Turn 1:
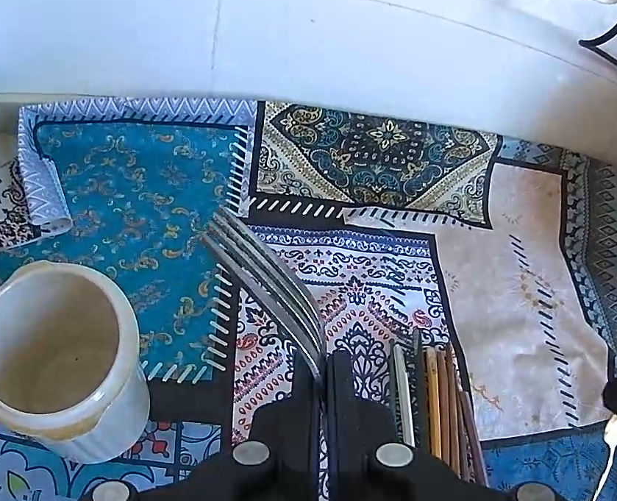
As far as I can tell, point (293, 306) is 114 mm from the camera.
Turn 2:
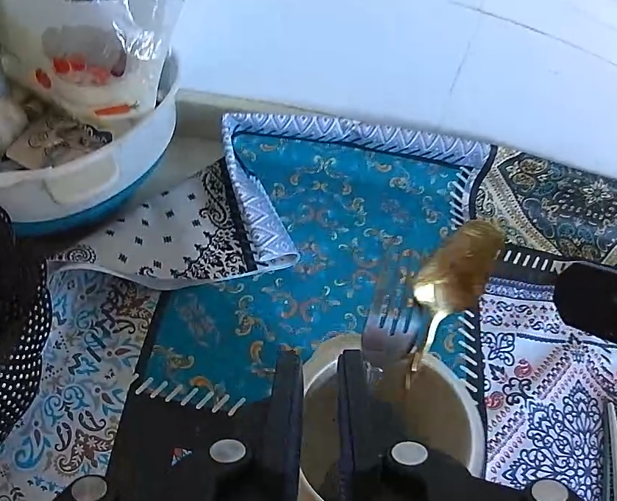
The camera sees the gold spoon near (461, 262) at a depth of 160 mm.
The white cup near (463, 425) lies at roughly 181 mm from the camera.
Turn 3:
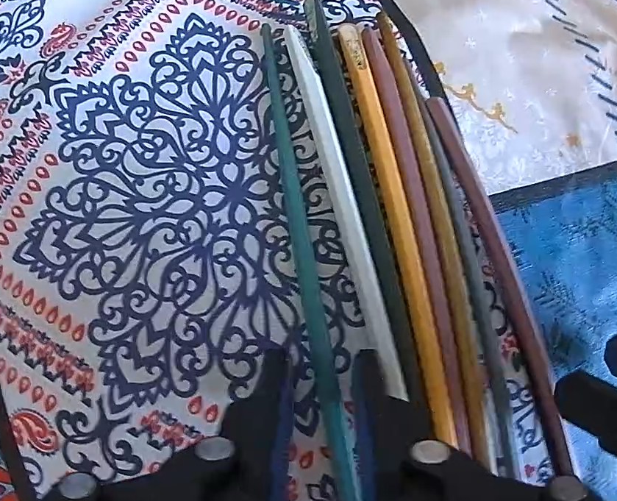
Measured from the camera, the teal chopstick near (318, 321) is 130 mm away.
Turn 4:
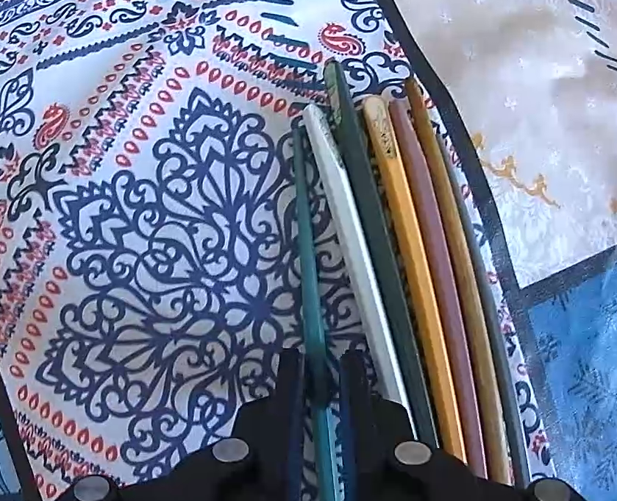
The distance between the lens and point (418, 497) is 69 mm.
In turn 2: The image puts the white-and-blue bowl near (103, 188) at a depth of 238 mm.
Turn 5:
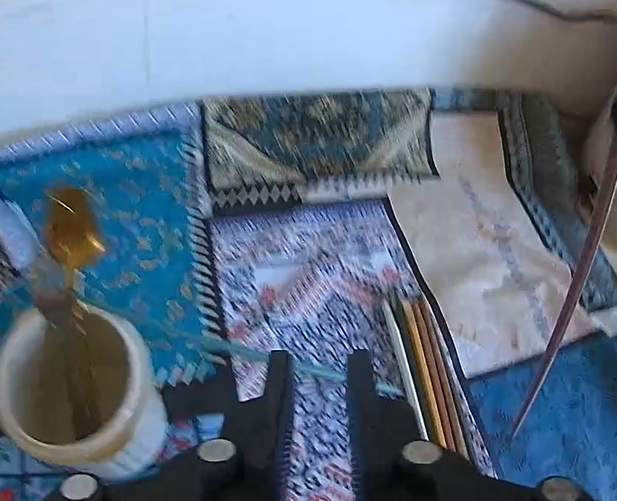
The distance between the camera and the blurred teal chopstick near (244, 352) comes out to 320 mm.
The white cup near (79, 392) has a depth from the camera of 234 mm.
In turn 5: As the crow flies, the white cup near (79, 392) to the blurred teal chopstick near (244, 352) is 125 mm.
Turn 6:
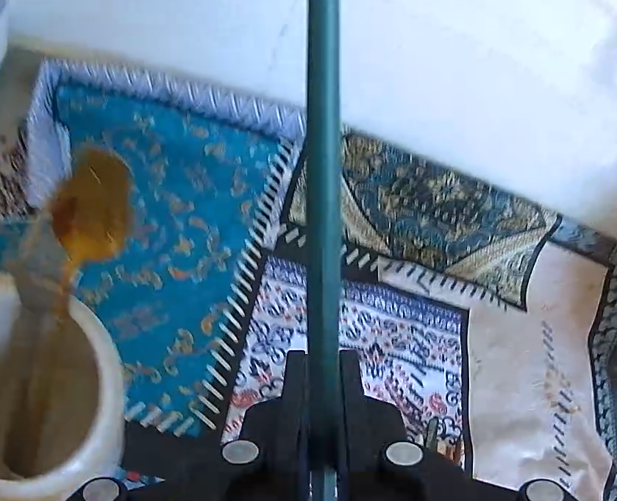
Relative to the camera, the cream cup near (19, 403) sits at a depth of 172 mm.
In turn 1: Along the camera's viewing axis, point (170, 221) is 361 mm out.
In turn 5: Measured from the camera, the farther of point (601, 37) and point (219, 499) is point (601, 37).
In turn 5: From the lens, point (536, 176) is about 474 mm away.
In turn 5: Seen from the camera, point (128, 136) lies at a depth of 390 mm.
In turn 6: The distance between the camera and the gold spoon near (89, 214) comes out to 146 mm.
